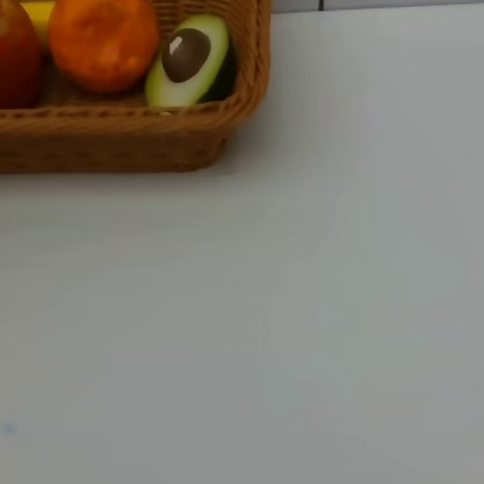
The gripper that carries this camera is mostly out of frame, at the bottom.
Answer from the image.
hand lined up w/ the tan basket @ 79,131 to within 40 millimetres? No.
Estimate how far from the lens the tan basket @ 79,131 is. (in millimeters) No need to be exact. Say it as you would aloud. Four hundred ninety millimetres.
